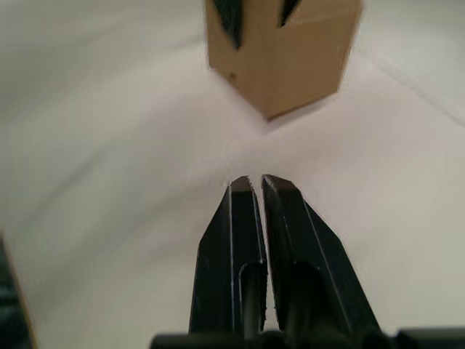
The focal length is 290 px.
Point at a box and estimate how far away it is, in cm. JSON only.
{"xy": [280, 50], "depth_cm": 19.5}
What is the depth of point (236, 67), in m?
0.237
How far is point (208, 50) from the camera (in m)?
0.256
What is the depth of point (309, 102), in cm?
24.8
